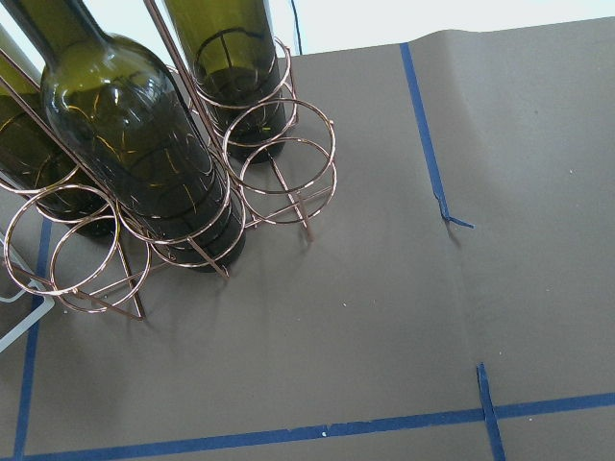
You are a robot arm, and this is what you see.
### What's the depth to point (578, 295) in cm?
39.8 cm.

### Looking at this photo, is point (533, 30) farther from the camera than point (340, 223)? Reply YES or NO.
YES.

### Compute the depth of point (275, 315) in camera coordinates. Answer in cm.
40.9 cm.

### Say the depth of point (194, 305). Answer in cm.
41.7 cm.

